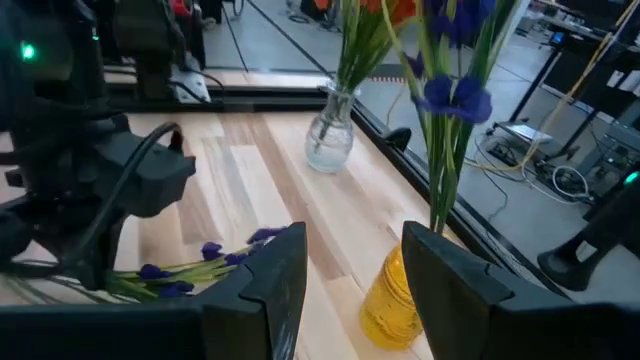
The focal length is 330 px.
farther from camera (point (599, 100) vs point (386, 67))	point (386, 67)
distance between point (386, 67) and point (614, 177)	2.4 metres
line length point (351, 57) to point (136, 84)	0.4 metres
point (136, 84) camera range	0.6 metres
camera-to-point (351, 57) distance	0.4 metres
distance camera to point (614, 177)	2.3 metres
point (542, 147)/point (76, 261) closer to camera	point (76, 261)
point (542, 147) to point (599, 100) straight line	0.5 metres
